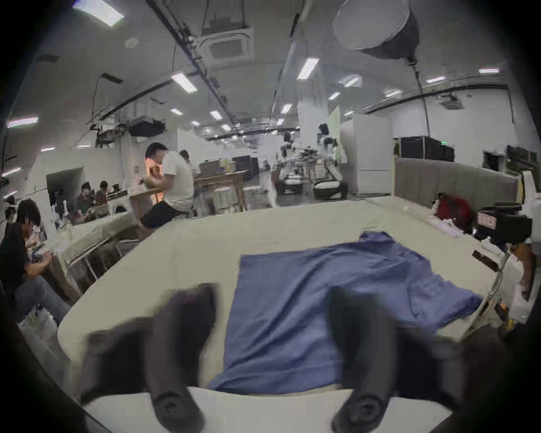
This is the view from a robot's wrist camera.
The camera is separated from the point at x=230, y=331 by 0.9 feet.
The camera is separated from the point at x=212, y=204 by 9.8 feet.
When the point at x=254, y=107 and the point at x=367, y=125 are compared by camera distance, the farther is the point at x=254, y=107.
Of the point at x=290, y=145 and the point at x=233, y=131, the shallower in depth is the point at x=290, y=145.
From the look of it, the point at x=185, y=168 is 4.8 feet from the camera.
The point at x=185, y=168 and the point at x=212, y=204 are 5.1 feet apart.
